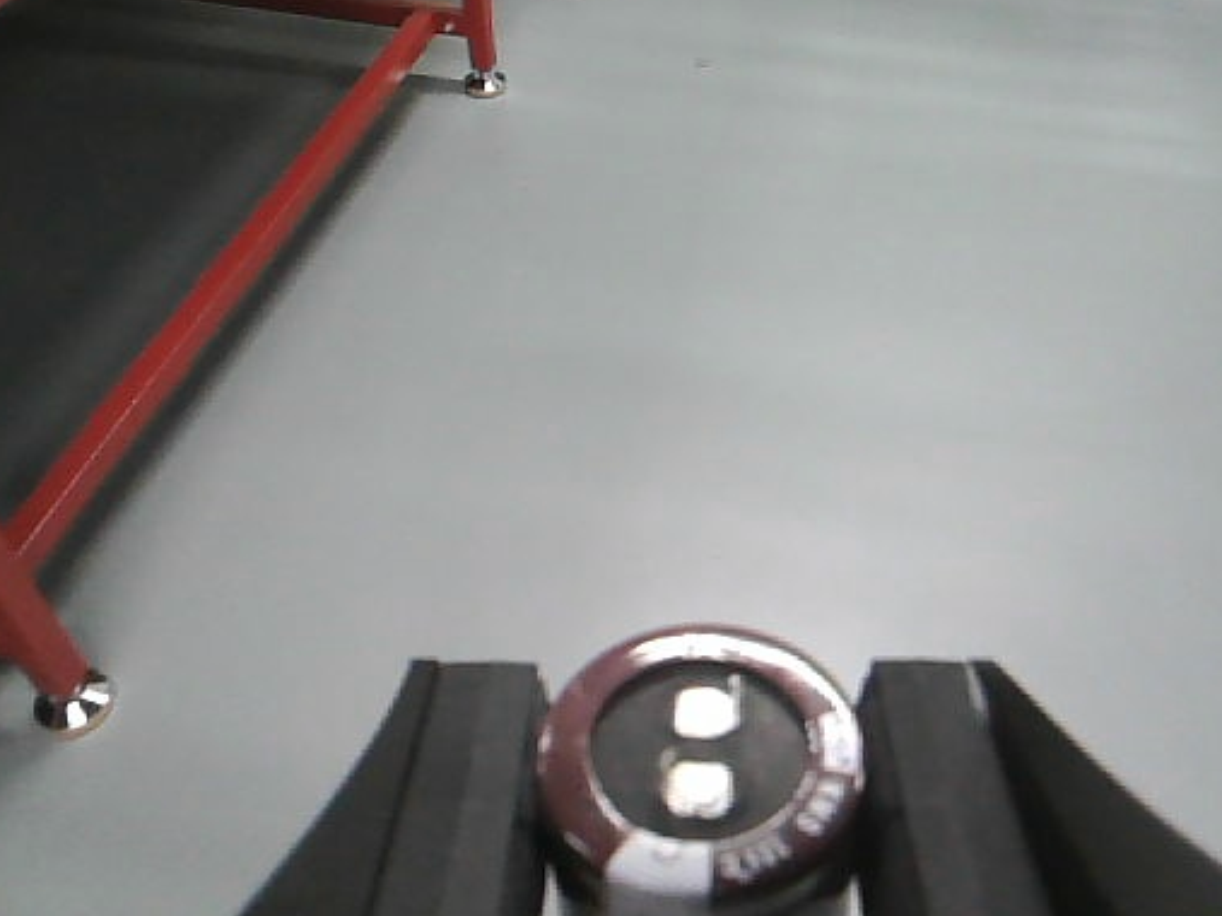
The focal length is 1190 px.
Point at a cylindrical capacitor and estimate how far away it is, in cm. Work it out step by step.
Position in the image: (697, 791)
Endpoints: (553, 834), (849, 834)
Apparent size = 849 - 553 = 296 px
Real size ≈ 2.8 cm
Distance = focal length · real size / apparent size = 1190 · 2.8 / 296 = 11.3 cm
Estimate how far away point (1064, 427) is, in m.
1.599
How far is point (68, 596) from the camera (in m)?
1.405
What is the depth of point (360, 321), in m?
1.729
